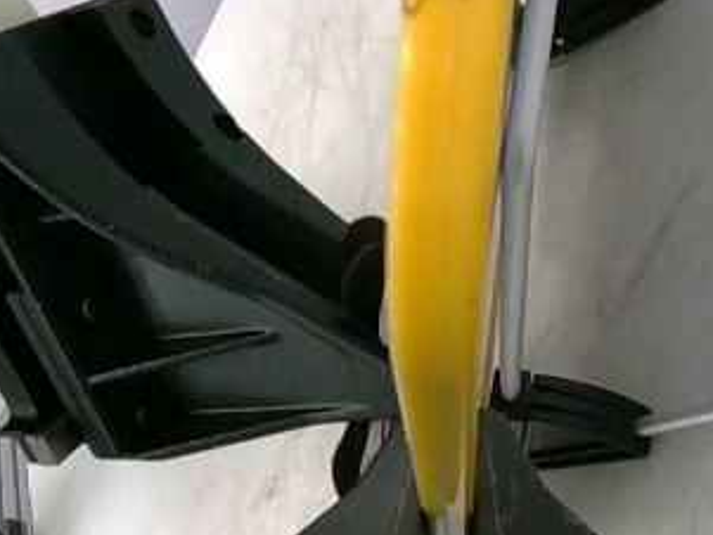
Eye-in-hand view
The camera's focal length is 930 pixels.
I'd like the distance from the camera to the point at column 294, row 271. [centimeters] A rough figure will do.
Approximately 22 centimeters
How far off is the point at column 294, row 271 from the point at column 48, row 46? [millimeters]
Approximately 76 millimeters
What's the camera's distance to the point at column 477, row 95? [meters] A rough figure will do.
Approximately 0.08 meters
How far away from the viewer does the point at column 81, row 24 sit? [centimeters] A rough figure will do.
Approximately 23 centimeters
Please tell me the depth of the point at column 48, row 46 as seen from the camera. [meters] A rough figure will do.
Approximately 0.22 meters
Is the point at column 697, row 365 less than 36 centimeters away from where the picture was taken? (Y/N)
Y
